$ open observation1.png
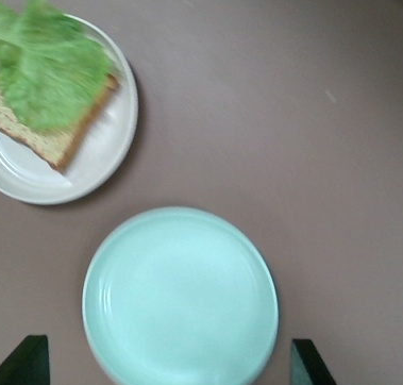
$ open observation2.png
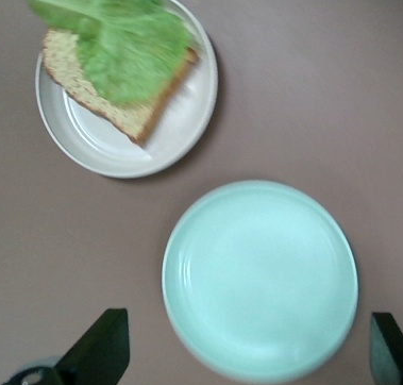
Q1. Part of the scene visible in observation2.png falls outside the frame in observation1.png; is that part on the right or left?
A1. left

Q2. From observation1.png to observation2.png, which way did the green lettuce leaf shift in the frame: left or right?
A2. right

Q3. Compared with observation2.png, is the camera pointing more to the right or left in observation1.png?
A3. right

